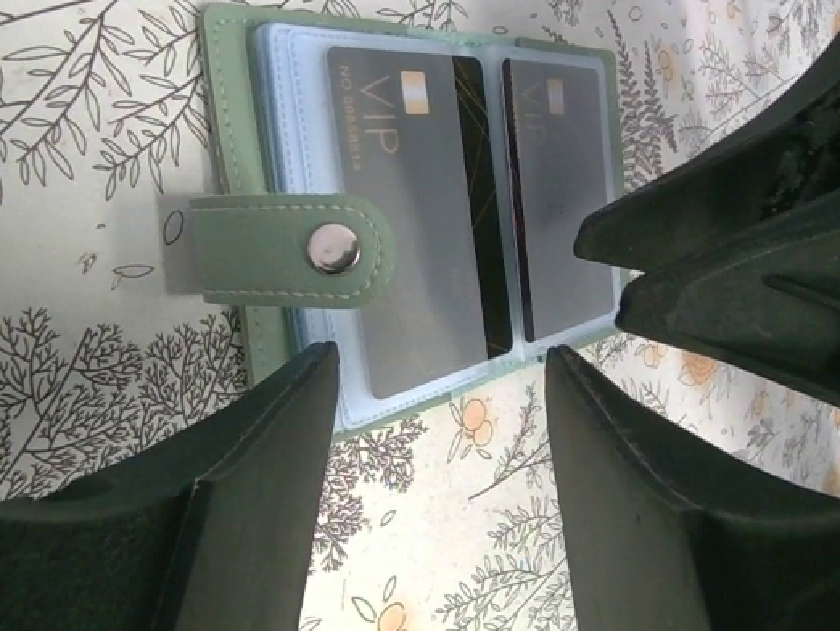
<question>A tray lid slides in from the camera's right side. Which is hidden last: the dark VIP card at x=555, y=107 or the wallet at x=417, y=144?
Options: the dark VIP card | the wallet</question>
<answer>the wallet</answer>
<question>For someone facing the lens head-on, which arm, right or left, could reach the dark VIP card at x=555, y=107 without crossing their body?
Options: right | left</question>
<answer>left</answer>
